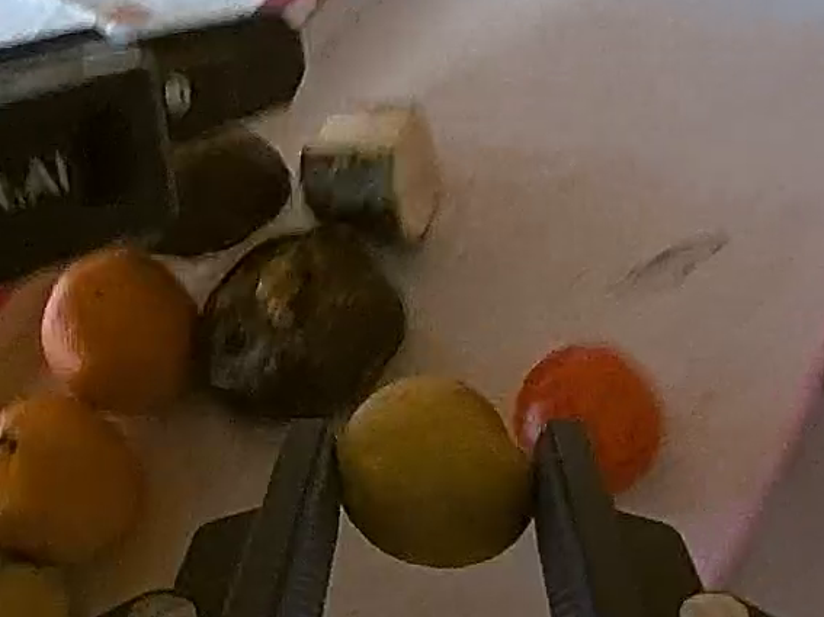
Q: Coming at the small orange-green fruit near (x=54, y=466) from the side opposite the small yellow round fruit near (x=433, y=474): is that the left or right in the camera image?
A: left
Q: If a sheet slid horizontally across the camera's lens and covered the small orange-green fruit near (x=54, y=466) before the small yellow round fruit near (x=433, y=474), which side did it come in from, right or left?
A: left
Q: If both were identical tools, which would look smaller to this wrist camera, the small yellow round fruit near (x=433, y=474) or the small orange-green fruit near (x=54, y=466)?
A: the small orange-green fruit
